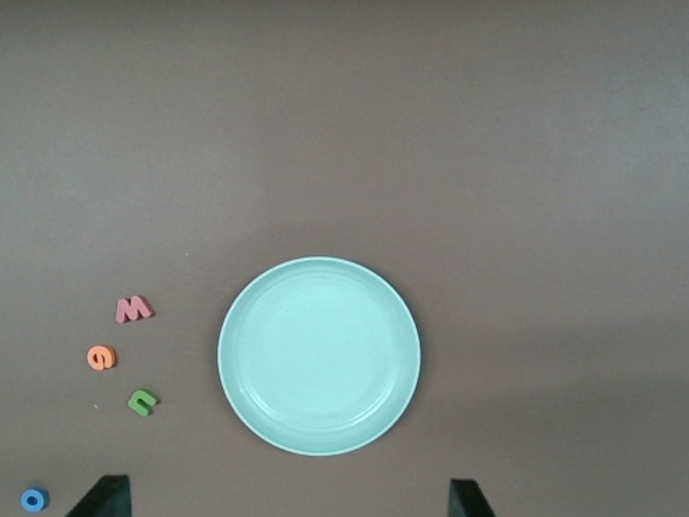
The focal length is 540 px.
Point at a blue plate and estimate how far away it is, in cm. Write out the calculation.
Position in the image: (318, 347)
Endpoints: (218, 356), (419, 356)
Apparent size = 419 − 218 = 201 px
Actual size ≈ 19.7 cm
Depth = focal length × actual size ÷ apparent size = 540 × 19.7 ÷ 201 = 52.9 cm
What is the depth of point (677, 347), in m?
0.544
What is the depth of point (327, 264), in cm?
52.6
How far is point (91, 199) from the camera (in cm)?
54.3
